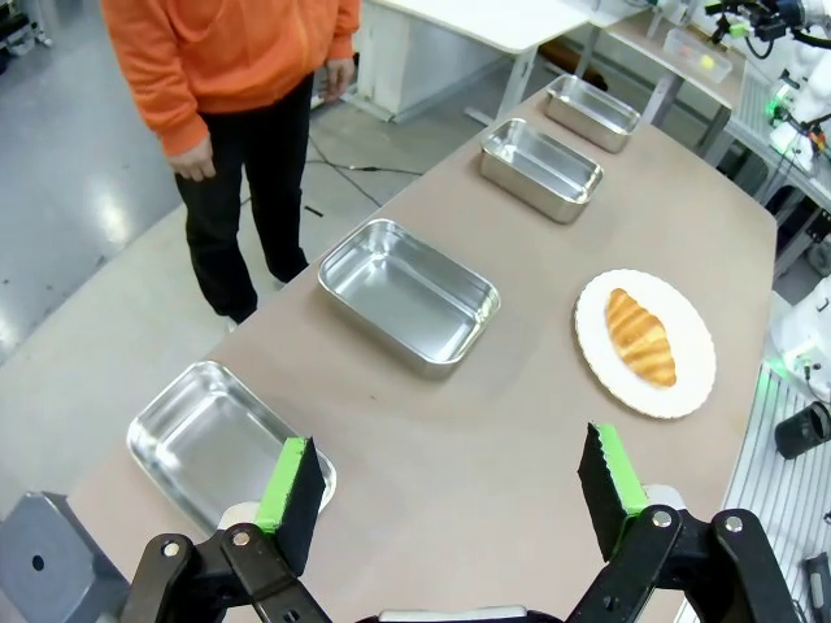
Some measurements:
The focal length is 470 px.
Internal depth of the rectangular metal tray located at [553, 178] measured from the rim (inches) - 1.9 inches
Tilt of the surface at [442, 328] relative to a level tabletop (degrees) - 2 degrees
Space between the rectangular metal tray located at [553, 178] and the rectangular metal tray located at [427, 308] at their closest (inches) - 7.8 inches
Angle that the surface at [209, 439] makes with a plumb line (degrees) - 87 degrees
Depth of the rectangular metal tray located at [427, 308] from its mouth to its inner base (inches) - 1.9 inches
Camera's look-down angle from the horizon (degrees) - 56 degrees
